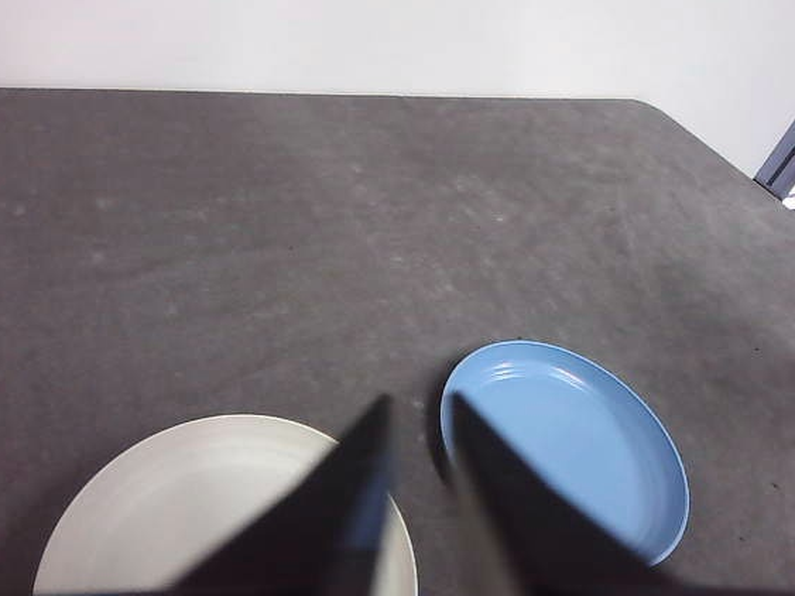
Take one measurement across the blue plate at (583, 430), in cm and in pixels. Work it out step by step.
Real size ~ 19.9 cm
Opposite edges: (452, 373), (688, 498)
Size in the image = sqrt((688 - 452)**2 + (498 - 373)**2) = 267 px
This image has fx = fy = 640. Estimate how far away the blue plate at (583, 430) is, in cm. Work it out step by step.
Distance from the camera = focal length * real size / size in the image = 640 * 19.9 / 267 = 47.7 cm
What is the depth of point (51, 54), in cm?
65.8
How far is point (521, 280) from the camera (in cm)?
67.5
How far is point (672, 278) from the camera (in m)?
0.766
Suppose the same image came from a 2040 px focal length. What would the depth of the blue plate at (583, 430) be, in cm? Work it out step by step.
Distance from the camera = focal length * real size / size in the image = 2040 * 19.9 / 267 = 152.0 cm
